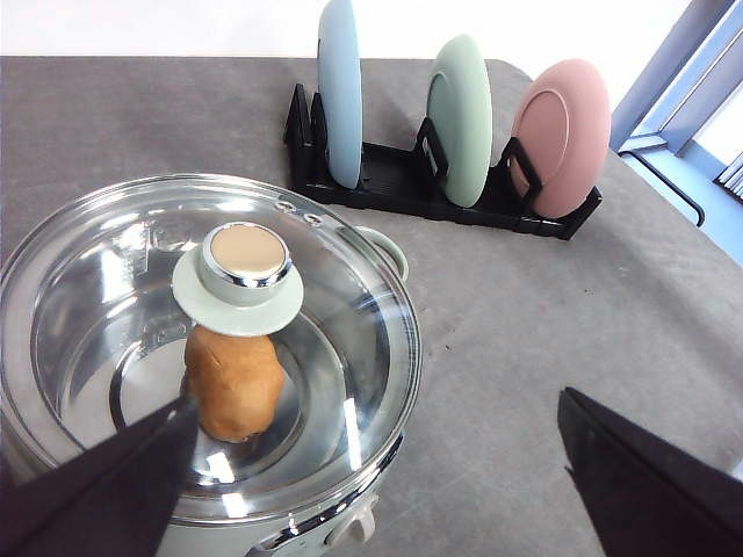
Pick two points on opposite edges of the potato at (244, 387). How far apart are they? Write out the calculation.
Real size ≈ 6.1 cm
Endpoints: (188, 379), (280, 393)
Apparent size = √((280 − 188)² + (393 − 379)²) = 93 px
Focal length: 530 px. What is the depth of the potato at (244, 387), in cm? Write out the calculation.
Distance from the camera = focal length × real size / apparent size = 530 × 6.1 / 93 = 34.8 cm
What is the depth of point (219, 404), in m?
0.332
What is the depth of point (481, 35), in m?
1.043
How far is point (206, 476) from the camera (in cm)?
36.1
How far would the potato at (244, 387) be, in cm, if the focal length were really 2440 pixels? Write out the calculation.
Distance from the camera = focal length × real size / apparent size = 2440 × 6.1 / 93 = 160.0 cm
